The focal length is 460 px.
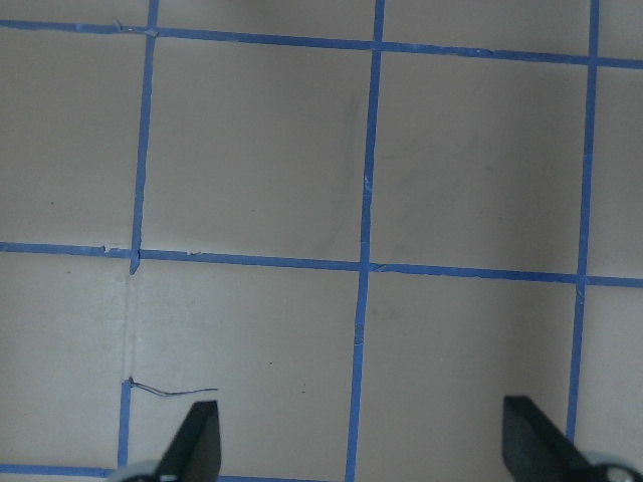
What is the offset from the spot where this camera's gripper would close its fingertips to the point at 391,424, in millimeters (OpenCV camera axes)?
(59, 144, 347)

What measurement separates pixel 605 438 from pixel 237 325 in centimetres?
42.5

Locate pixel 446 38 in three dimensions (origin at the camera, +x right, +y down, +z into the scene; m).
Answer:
(0.130, -0.218, 0.507)

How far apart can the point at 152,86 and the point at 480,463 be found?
0.545 meters

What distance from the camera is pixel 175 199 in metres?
0.502

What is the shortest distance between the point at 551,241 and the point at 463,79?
202mm

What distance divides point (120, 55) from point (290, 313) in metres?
0.335

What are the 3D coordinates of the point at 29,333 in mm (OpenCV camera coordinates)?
(-322, 104, 500)

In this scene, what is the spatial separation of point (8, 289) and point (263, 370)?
11.38 inches

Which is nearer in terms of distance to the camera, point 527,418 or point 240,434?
point 527,418

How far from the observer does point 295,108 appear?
1.653ft

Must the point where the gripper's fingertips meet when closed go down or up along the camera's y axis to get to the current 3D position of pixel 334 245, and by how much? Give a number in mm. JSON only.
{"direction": "up", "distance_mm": 52}

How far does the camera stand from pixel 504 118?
20.00 inches

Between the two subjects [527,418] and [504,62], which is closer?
[527,418]

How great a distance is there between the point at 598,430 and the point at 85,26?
0.714 metres

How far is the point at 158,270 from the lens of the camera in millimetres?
502

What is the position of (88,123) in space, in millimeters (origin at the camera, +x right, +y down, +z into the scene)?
(-257, -124, 500)

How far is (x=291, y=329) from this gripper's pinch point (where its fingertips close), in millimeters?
351

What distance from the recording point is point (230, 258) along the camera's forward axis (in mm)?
503

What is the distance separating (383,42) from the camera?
1.659 feet

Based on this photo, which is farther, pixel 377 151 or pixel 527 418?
pixel 377 151

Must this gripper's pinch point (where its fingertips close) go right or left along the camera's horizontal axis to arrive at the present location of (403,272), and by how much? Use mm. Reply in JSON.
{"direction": "right", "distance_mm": 72}

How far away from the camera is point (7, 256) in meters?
0.499

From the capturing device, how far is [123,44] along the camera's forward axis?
50.0 cm

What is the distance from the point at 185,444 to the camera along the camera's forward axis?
0.386 feet
